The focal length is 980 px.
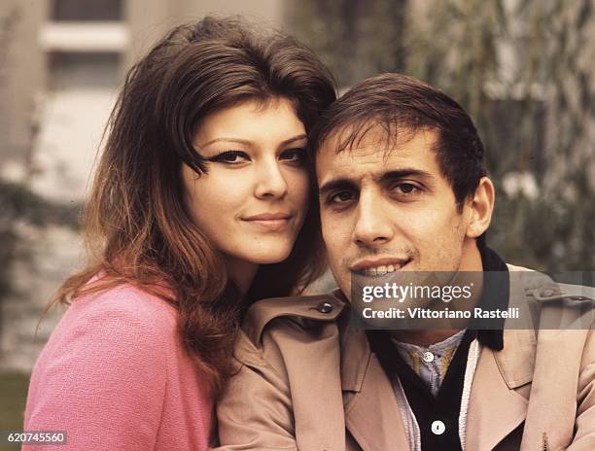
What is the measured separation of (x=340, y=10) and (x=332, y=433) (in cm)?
523

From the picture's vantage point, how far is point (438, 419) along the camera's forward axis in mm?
2289

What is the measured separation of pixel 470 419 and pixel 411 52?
289cm

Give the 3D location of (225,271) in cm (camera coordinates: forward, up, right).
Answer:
(256, -12, -19)

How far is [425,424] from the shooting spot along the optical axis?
2303 millimetres

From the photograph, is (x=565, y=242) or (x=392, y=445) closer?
(x=392, y=445)

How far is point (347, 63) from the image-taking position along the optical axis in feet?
19.6

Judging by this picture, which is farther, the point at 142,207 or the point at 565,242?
the point at 565,242

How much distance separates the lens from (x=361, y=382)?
2.41 m

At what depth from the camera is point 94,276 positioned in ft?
8.43

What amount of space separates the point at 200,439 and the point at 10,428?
273 cm

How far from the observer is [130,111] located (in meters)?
2.69

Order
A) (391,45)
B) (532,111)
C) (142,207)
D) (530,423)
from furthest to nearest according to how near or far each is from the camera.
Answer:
(391,45), (532,111), (142,207), (530,423)

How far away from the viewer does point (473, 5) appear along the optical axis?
4.43m

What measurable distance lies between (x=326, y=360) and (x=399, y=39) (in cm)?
401

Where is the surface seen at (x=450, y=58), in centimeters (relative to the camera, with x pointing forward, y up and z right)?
(514, 87, 80)

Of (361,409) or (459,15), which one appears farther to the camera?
(459,15)

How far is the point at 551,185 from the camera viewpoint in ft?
15.8

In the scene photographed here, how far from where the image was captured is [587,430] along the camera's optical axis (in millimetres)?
2094

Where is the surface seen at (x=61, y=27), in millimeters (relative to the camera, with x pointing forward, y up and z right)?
(7352, 1484, -1768)

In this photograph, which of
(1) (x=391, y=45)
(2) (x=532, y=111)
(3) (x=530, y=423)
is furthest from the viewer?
(1) (x=391, y=45)

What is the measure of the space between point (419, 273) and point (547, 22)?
2555mm

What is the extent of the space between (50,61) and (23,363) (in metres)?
2.30
